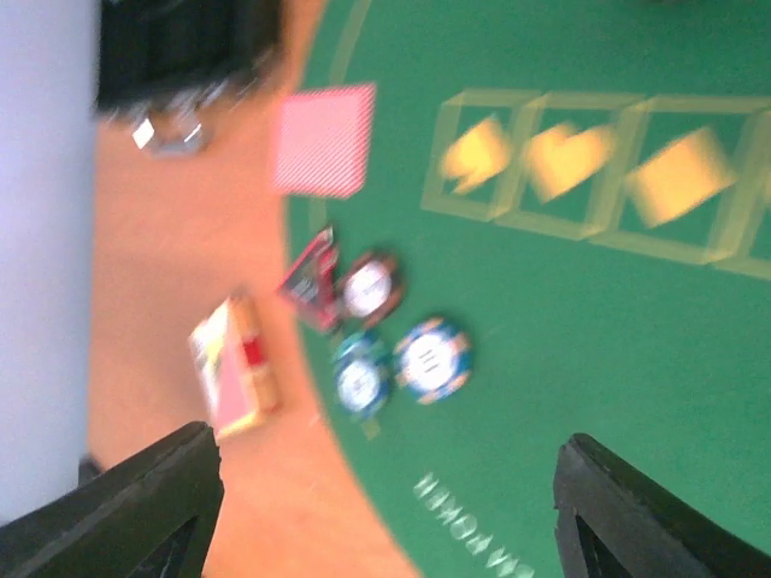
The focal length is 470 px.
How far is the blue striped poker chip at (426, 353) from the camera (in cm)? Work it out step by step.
True size ≈ 3.8 cm
Edges: (408, 335), (459, 386)
Size in the image = √((459 - 408)² + (386 - 335)²) = 72 px
Depth = focal length × true size / size in the image = 470 × 3.8 / 72 = 24.8 cm
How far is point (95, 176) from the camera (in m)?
0.60
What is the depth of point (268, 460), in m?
0.36
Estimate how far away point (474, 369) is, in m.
0.24
